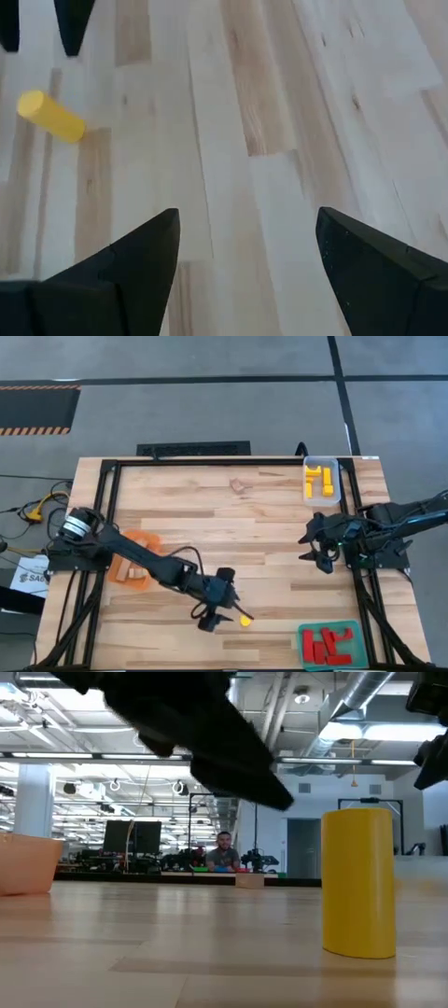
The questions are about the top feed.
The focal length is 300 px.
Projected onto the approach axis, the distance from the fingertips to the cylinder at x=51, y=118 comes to 8 in.
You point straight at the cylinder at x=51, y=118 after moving 7 in to the left and 0 in up.
